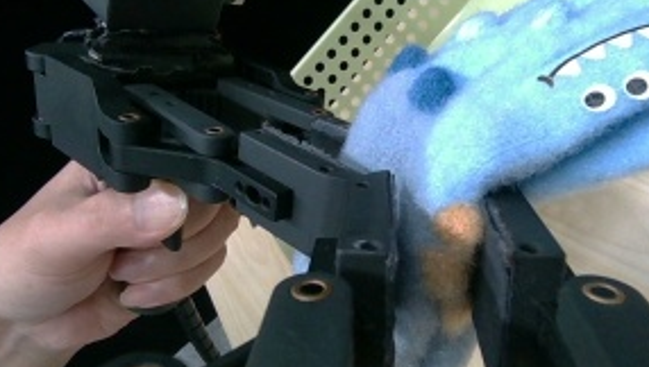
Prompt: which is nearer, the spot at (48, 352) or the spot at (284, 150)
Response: The spot at (284, 150) is nearer.

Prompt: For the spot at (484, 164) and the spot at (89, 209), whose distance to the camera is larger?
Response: The spot at (89, 209) is farther.

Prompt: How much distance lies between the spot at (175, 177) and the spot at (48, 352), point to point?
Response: They're about 0.131m apart.

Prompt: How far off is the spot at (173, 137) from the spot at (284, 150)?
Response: It comes to 0.035m.

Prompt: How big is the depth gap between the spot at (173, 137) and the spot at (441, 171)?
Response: It's 0.051m deeper.

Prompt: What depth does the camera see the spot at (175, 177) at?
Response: Around 0.138m.

